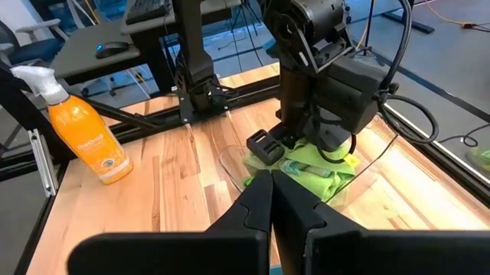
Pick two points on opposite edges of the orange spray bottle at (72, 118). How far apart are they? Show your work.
Actual size ≈ 7.7 cm
Opposite edges: (56, 133), (89, 104)
Size in the image = sqrt((89 - 56)^2 + (133 - 104)^2) = 44 px
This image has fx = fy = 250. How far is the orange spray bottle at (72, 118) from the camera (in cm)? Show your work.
Depth = focal length * actual size / size in the image = 250 * 7.7 / 44 = 43.8 cm
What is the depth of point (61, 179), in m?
0.575
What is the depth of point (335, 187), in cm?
36.0
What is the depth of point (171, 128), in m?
0.648
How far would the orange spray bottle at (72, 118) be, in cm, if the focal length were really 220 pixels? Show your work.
Depth = focal length * actual size / size in the image = 220 * 7.7 / 44 = 38.5 cm
